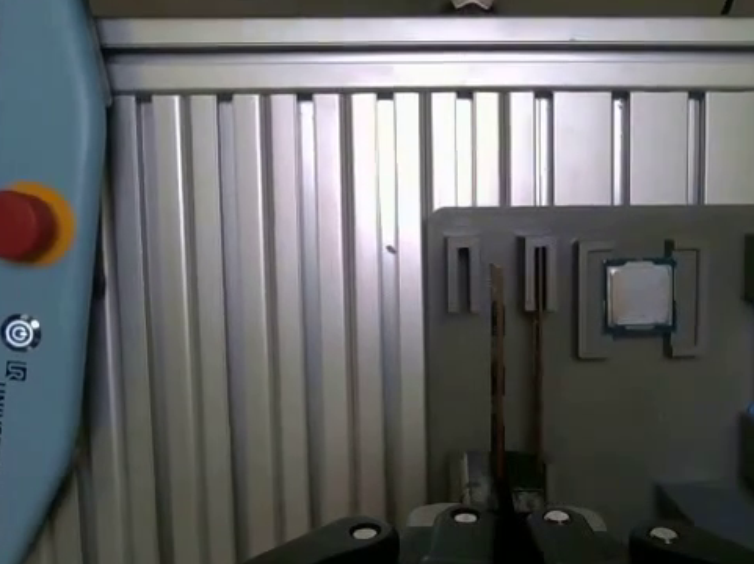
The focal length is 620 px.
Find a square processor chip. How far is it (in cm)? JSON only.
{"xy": [638, 296], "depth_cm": 30.1}
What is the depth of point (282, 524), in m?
0.321
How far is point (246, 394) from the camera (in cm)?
31.5
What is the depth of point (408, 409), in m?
0.318
